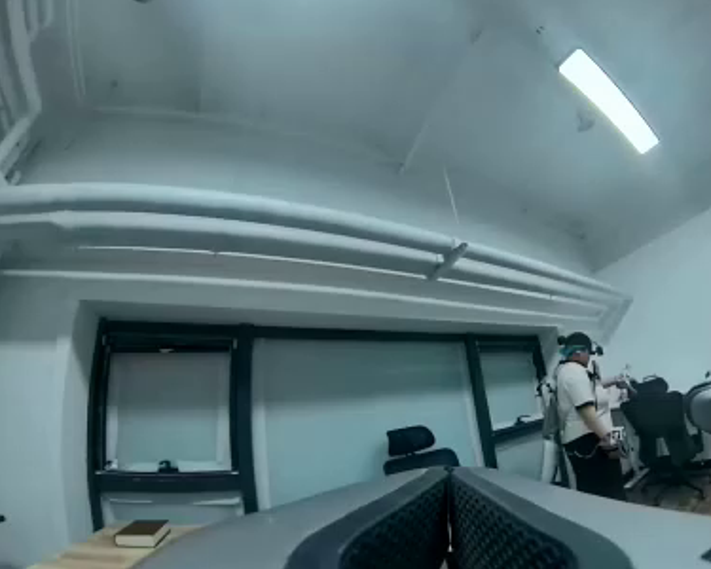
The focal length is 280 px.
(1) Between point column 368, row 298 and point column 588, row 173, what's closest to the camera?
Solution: Point column 368, row 298
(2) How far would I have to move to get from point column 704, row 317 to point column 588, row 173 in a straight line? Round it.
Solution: Around 6ft
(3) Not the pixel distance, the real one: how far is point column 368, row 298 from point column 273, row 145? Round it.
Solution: Around 4ft
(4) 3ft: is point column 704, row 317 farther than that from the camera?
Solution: Yes
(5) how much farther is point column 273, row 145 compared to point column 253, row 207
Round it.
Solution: Around 3ft
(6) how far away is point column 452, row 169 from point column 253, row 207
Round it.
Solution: Around 6ft
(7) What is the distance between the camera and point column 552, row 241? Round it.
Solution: Around 8ft
